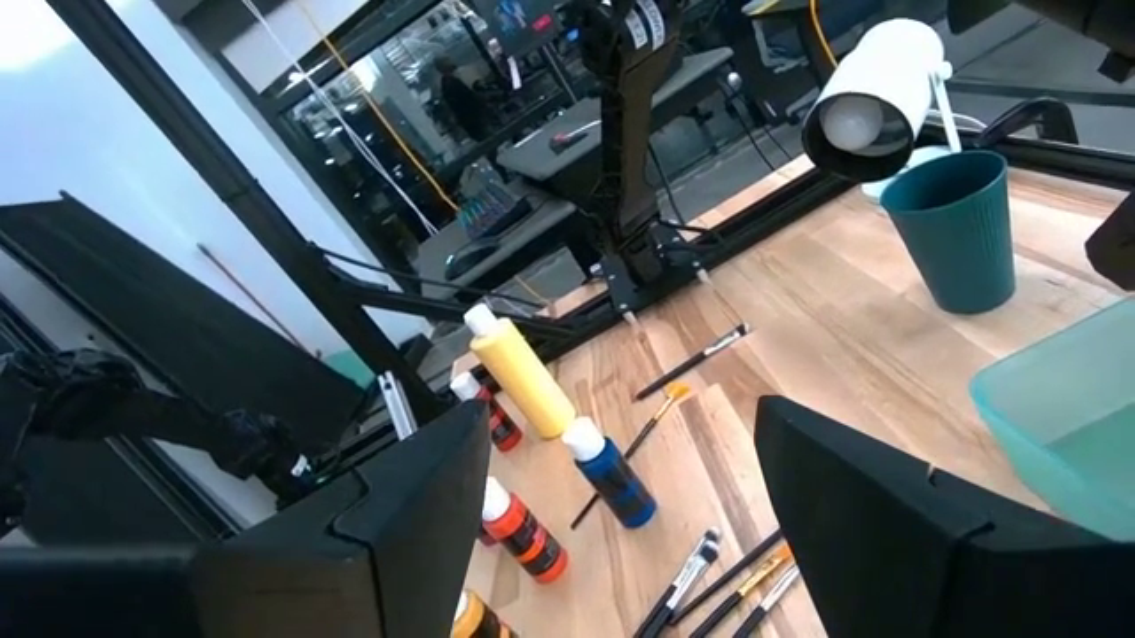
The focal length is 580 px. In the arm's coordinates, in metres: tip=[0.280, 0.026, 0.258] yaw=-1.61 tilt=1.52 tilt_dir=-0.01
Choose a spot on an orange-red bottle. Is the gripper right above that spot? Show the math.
Orange-red bottle: pixel (509, 521)
Where the gripper would land: below the image
Gap right in the image ≈ -0.193 m
Gap up in the image ≈ 0.245 m
Image right, in the arm's axes = (cos(yaw), sin(yaw)) = (cos(-1.61), sin(-1.61)) = (-0.039, -0.999)
Image up, in the arm's axes = (-sin(yaw), cos(yaw)) = (0.999, -0.039)
Move = gap right · image right + gap up · image up = -0.193 · (-0.039, -0.999) + 0.245 · (0.999, -0.039) = (0.252, 0.183) m
Goal = tip + move = (0.280, 0.026) + (0.252, 0.183) = (0.532, 0.209) m
Length of the move = √(0.252² + 0.183²) = 0.311 m
Lined up (within 0.02 m)? 0.311 ≥ 0.02, so no
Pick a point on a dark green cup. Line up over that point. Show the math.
Dark green cup: pixel (954, 222)
Where the gripper would land: below the image
Gap right in the image ≈ 0.192 m
Gap up in the image ≈ 0.301 m
Image right, in the arm's axes = (cos(yaw), sin(yaw)) = (cos(-1.61), sin(-1.61)) = (-0.039, -0.999)
Image up, in the arm's axes = (-sin(yaw), cos(yaw)) = (0.999, -0.039)
Move = gap right · image right + gap up · image up = 0.192 · (-0.039, -0.999) + 0.301 · (0.999, -0.039) = (0.293, -0.204) m
Goal = tip + move = (0.280, 0.026) + (0.293, -0.204) = (0.573, -0.178) m
Length of the move = √(0.293² + (-0.204)²) = 0.357 m
Lined up to begin with (within 0.02 m)? 0.357 ≥ 0.02, so no
